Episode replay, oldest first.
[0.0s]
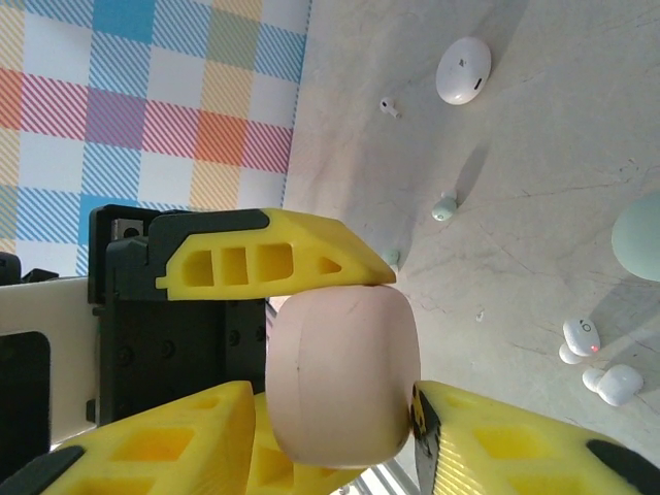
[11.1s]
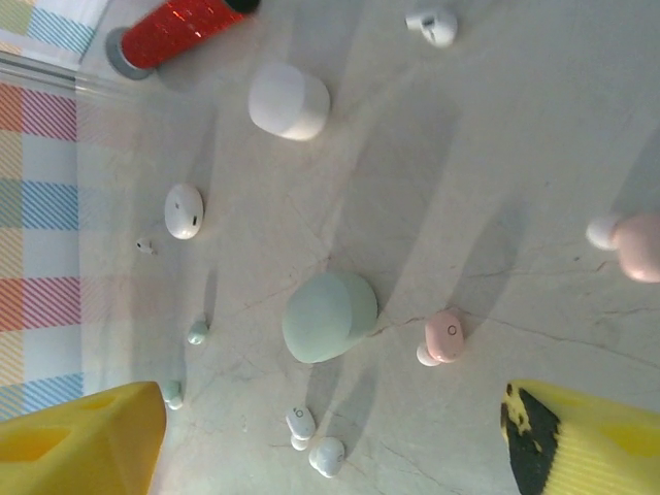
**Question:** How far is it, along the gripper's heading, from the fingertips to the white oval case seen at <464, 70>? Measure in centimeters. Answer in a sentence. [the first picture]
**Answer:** Measured along the approach axis, the fingertips are short of the white oval case seen at <464, 70> by 26.3 centimeters.

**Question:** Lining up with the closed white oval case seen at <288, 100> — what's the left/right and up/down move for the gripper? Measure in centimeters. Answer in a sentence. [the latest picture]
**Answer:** For a straight-on approach to the closed white oval case seen at <288, 100>, shift the end effector 2.4 centimeters to the left and 4.6 centimeters up.

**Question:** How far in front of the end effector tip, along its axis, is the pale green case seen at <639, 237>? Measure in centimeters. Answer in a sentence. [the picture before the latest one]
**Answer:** Counting only the direction the gripper points, the pale green case seen at <639, 237> is ahead of the jaw tips by 9.7 centimeters.

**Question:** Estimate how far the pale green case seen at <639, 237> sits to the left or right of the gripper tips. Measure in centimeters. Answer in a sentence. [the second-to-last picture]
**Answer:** For the fingers to line up with the pale green case seen at <639, 237>, the hand should shift 13.9 centimeters to the right.

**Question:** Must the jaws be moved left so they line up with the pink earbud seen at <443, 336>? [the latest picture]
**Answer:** No

